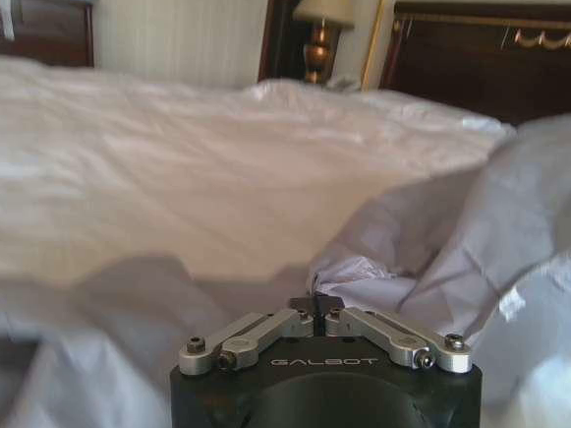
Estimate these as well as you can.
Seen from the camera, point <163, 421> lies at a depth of 20 centimeters.
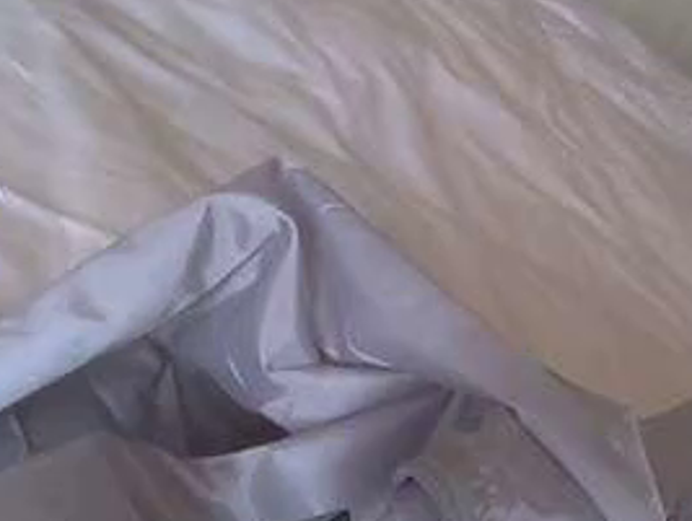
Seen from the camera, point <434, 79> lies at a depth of 85 centimeters.
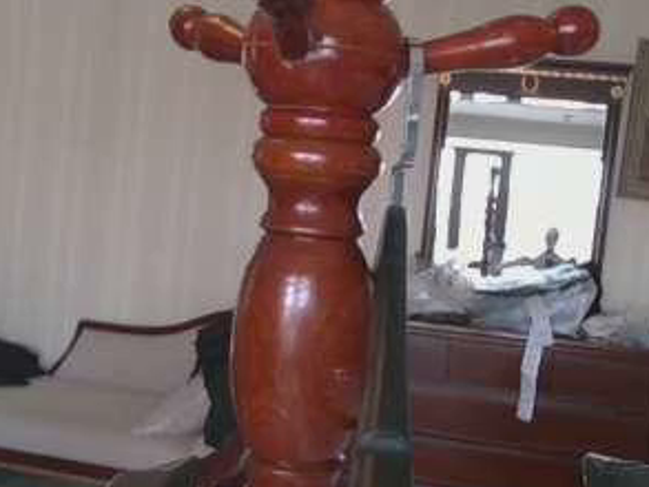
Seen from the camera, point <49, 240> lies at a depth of 389 centimeters.
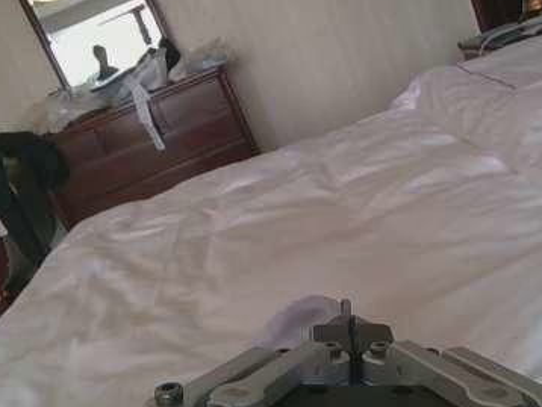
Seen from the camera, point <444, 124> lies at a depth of 134 centimeters.
